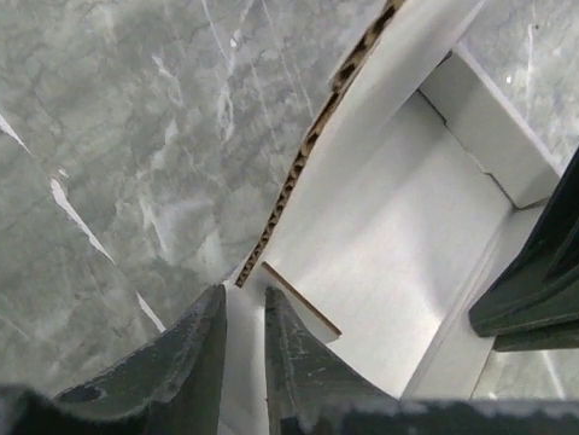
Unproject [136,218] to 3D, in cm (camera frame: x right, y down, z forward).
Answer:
(-4.6, 0.0, 15.6)

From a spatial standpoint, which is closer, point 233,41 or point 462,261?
point 233,41

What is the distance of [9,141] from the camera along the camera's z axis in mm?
145

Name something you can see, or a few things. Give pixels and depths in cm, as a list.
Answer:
- paper box (397, 219): 20.3 cm

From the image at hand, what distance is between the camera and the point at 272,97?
193mm

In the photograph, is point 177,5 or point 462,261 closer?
point 177,5

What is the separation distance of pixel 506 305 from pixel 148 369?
12.5 cm

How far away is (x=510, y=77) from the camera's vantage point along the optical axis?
26.6 centimetres

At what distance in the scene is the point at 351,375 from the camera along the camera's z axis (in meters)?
0.085

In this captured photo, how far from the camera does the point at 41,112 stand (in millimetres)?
151

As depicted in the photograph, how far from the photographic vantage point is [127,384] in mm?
77

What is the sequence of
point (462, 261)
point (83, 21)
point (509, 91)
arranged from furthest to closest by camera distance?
point (509, 91)
point (462, 261)
point (83, 21)

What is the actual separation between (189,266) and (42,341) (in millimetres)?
47

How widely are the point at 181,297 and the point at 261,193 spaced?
1.81 inches

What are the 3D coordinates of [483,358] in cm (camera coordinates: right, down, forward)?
(7.1, 5.2, 19.4)

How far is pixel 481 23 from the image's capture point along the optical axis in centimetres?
26.8

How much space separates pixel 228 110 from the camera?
0.599 feet

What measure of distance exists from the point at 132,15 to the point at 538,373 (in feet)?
0.686
